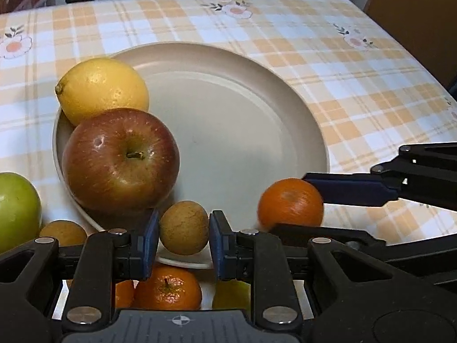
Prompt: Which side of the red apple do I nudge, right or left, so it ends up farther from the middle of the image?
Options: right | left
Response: right

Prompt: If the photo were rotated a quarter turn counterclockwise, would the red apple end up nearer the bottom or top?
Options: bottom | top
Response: bottom

